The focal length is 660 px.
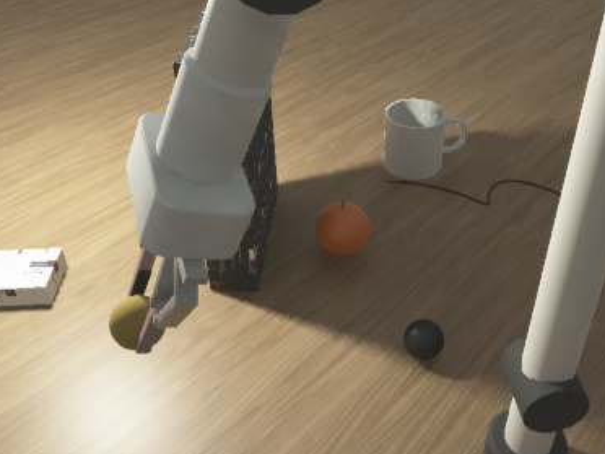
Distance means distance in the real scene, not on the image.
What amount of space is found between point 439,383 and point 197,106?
45.0cm

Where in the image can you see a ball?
[423, 339]

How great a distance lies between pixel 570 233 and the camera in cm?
41.8

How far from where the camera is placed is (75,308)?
2.571 ft

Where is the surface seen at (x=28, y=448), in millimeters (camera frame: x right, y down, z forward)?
(-253, 205, 642)

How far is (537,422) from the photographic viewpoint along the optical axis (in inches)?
20.24

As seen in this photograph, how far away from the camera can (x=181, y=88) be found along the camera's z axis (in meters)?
0.335

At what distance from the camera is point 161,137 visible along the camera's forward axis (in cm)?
35.8

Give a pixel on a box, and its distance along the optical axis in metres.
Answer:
[15, 277], 0.788 metres

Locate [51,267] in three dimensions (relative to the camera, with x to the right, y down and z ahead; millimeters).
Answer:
(-292, 47, 798)

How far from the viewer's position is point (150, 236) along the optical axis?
355mm

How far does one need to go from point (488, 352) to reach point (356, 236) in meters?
0.207

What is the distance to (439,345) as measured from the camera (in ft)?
2.217

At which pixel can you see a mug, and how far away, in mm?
(417, 144), 923 mm

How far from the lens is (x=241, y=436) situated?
638mm
